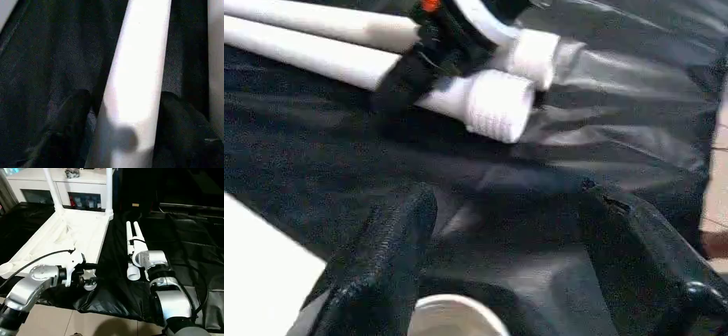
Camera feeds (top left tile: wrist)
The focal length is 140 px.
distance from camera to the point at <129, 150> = 7.4 cm
